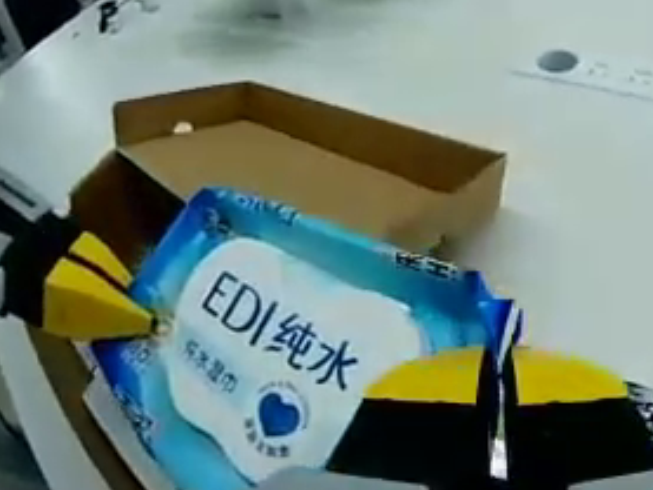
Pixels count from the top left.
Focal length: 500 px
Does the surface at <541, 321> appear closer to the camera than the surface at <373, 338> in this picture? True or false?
false
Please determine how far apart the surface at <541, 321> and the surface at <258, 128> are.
approximately 328 millimeters
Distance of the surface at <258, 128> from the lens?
approximately 485 millimeters
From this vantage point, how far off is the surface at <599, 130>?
approximately 346 millimeters
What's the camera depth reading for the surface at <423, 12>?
approximately 584 millimeters
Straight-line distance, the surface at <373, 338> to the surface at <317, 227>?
approximately 44 millimeters
